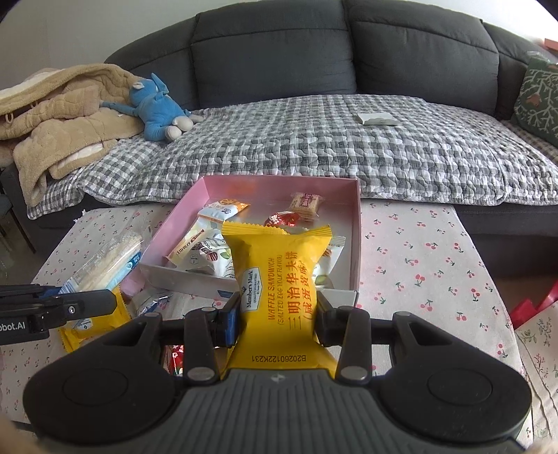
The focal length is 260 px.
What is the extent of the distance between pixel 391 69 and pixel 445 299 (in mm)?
763

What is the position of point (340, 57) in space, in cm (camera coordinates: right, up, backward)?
(21.4, 60.3, -69.8)

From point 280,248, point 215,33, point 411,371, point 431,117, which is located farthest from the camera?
point 215,33

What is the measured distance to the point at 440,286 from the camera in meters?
0.255

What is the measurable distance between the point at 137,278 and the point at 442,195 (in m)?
0.475

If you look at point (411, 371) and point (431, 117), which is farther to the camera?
point (431, 117)

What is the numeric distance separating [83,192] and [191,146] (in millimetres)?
319

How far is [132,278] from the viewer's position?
305 mm

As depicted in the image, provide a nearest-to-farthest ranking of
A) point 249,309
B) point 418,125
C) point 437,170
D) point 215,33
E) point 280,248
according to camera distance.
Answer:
point 249,309 < point 280,248 < point 437,170 < point 418,125 < point 215,33

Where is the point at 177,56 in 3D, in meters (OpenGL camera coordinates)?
(-0.384, 0.700, -0.774)

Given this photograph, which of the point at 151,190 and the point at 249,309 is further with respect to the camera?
the point at 151,190

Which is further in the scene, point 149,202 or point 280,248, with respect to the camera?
point 149,202

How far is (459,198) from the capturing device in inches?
13.67

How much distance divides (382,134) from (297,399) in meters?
0.458

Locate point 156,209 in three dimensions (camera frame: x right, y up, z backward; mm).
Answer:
(-231, 53, -464)

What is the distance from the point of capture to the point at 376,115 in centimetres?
49.3

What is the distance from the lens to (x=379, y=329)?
8.6 centimetres

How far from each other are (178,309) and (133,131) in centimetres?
73.7

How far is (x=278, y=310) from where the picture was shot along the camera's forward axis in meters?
0.105

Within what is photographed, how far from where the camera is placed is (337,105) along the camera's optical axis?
61.8cm

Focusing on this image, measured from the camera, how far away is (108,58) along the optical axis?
0.842 metres

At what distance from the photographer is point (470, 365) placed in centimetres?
4.8

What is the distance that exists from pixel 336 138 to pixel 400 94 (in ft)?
1.671
